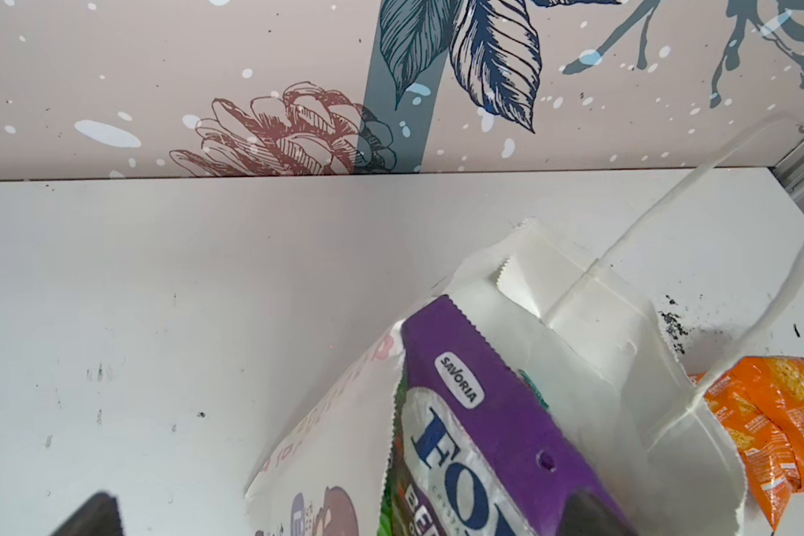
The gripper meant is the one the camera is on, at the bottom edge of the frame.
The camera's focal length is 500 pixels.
left or right from the fingertips to the purple packet at 490,469 ... right
remaining stroke from fingertips to the purple packet at 490,469 (mm) ... 59
